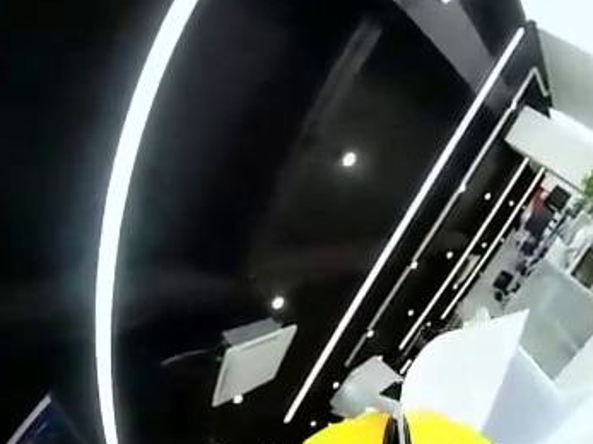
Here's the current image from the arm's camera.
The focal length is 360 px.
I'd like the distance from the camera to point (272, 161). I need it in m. 2.7 metres
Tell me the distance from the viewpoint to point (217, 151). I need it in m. 2.4 metres
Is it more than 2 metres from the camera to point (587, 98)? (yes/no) Yes
